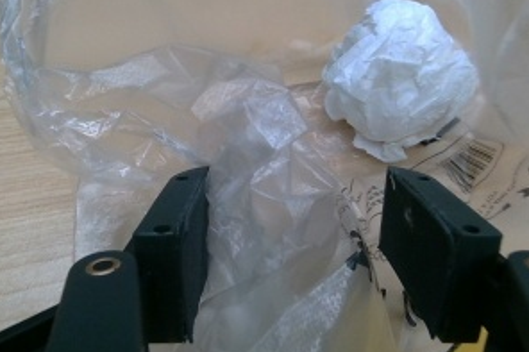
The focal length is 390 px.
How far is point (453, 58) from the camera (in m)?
0.14
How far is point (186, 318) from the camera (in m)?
0.08
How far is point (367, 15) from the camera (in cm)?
13.9
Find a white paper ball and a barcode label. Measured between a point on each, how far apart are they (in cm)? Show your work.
White paper ball: at (403, 83), depth ≈ 13.6 cm
Barcode label: at (474, 152), depth ≈ 16.6 cm
Difference across the image ≈ 4.7 cm
Depth difference = 16.6 - 13.6 = 3.0 cm
Distance = √(difference across the image² + depth difference²) = √(4.7² + 3.0²) = 5.6 cm
